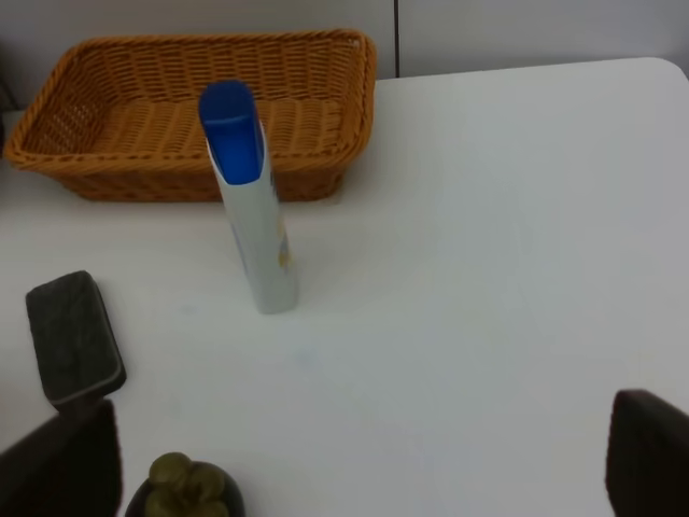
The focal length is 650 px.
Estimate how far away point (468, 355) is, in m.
0.435
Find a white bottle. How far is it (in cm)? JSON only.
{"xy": [235, 137], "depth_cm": 35.7}
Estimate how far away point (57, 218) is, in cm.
55.1
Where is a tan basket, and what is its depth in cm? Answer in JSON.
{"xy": [111, 128], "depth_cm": 63.3}
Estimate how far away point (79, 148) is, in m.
0.592
